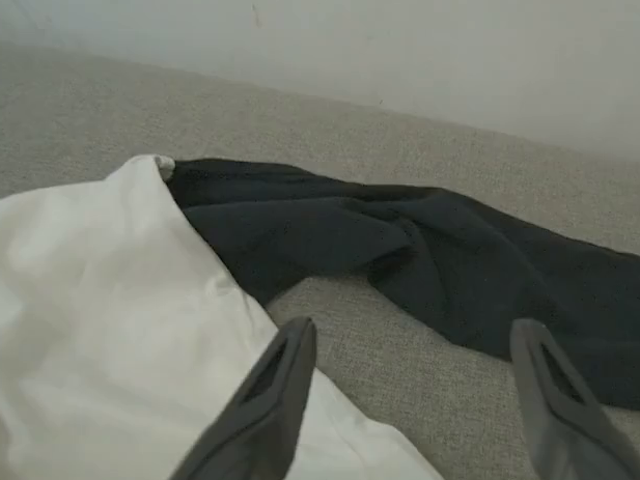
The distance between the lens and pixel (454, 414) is 22 centimetres.
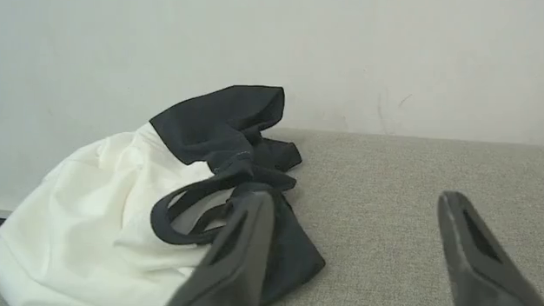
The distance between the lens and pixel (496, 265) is 7 centimetres.
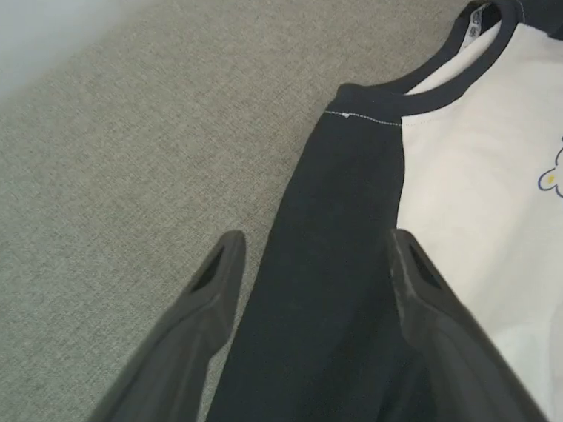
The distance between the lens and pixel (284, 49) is 27 centimetres.
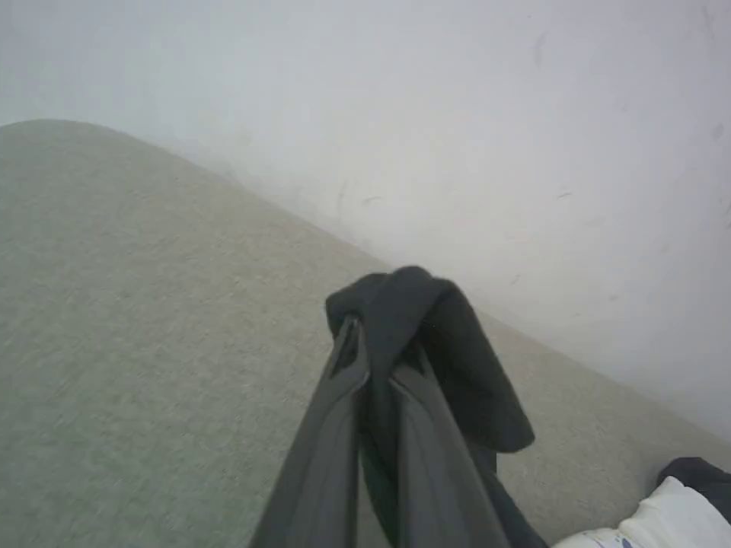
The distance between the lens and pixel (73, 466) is 17 centimetres.
